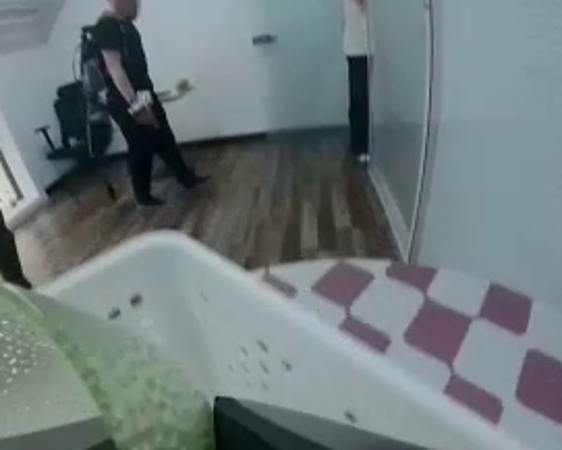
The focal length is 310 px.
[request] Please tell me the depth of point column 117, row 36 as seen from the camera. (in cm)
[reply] 161.4 centimeters
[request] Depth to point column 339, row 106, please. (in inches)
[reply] 127.8 inches
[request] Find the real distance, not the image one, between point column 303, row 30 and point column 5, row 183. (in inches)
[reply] 139.8 inches
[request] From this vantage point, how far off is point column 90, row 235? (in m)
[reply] 2.292 meters
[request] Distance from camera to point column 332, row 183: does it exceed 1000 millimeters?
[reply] yes
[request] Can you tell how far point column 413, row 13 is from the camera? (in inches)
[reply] 45.8 inches
